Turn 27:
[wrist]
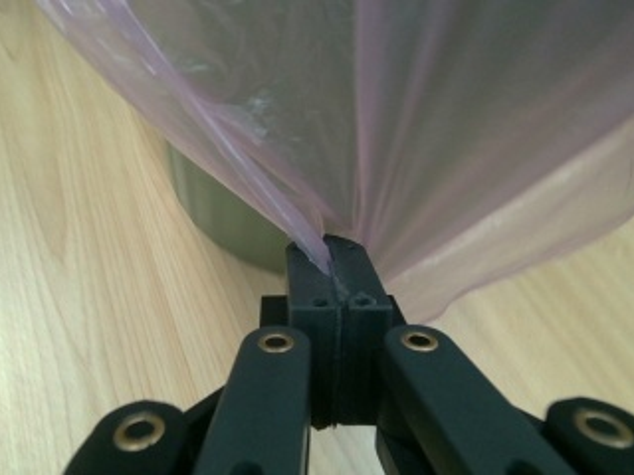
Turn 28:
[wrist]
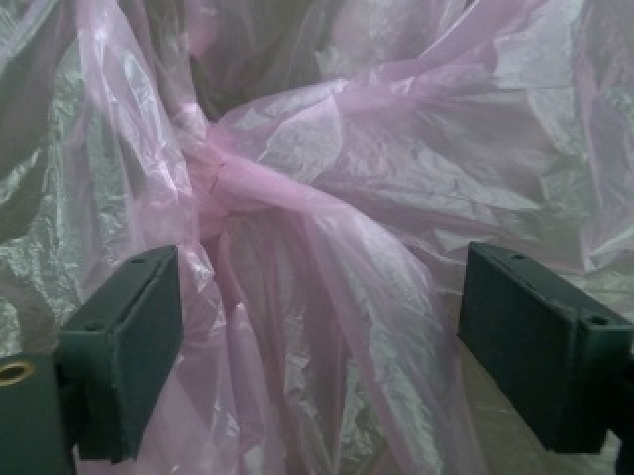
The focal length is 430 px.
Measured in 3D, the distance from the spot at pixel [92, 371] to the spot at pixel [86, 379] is 0.2 centimeters.
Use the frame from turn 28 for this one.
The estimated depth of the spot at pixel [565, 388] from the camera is 7.6 centimeters.
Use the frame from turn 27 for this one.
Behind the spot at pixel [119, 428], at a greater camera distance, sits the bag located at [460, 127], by 5.3 centimeters.
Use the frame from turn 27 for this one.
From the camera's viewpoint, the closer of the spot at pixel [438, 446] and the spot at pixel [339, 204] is the spot at pixel [438, 446].
